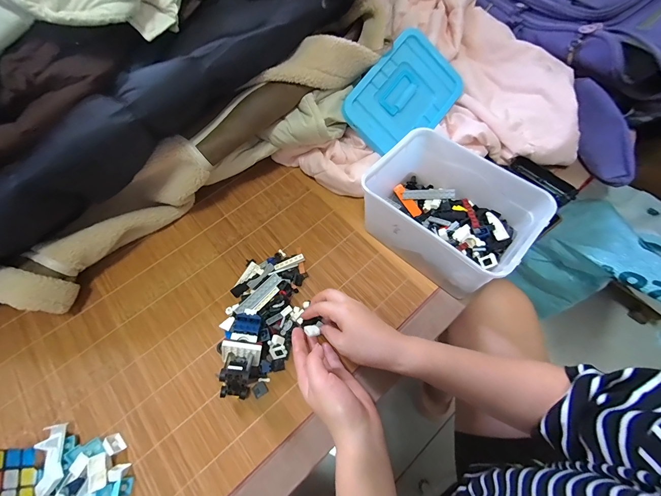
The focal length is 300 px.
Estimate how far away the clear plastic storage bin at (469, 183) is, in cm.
44.2
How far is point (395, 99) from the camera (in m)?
0.53
